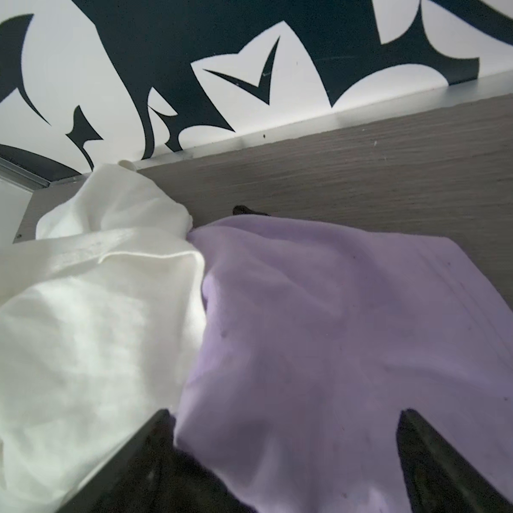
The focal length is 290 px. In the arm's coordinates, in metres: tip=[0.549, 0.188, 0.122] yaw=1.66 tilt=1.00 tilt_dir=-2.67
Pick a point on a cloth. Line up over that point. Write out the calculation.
Cloth: at (59, 346)
Spot straight below the gripper: (326, 417)
Offset right in the image ~ -0.109 m
Offset up in the image ~ 0.029 m
Image right, in the arm's axes = (cos(yaw), sin(yaw)) = (cos(1.66), sin(1.66)) = (-0.089, 0.996)
Image up, in the arm's axes = (-sin(yaw), cos(yaw)) = (-0.996, -0.089)
Move = offset right * image right + offset up * image up = -0.109 * (-0.089, 0.996) + 0.029 * (-0.996, -0.089) = (-0.019, -0.111) m
Target = tip + move = (0.549, 0.188) + (-0.019, -0.111) = (0.530, 0.077) m
Length of the move = sqrt((-0.019)**2 + (-0.111)**2) = 0.113 m
Already lined up (within 0.02 m)? 0.113 >= 0.02, so no
